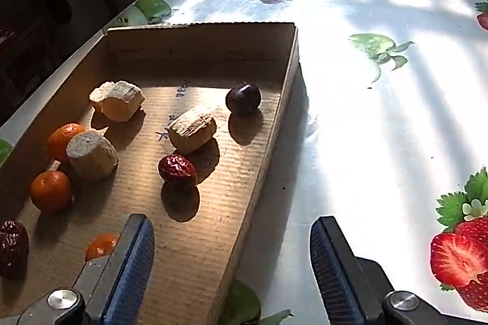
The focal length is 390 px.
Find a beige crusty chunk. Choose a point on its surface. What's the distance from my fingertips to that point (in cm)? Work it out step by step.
Where the fingertips would meet: pixel (233, 230), depth ≈ 12.9 cm
Beige crusty chunk: pixel (92, 155), depth ≈ 27.3 cm
Ahead = object depth - fingertip depth = 27.3 - 12.9 = 14.4 cm
Right of the fingertips ≈ -10.1 cm
Down from the fingertips ≈ -1.2 cm
Distance = sqrt(ahead^2 + right^2 + down^2) = sqrt(14.4^2 + (-10.1)^2 + (-1.2)^2) = 17.6 cm
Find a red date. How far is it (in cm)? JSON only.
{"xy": [177, 170], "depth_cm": 25.4}
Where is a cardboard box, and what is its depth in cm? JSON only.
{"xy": [184, 66], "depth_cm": 36.8}
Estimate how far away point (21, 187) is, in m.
0.293
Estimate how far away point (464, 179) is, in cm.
21.8
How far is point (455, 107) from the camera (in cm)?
26.0
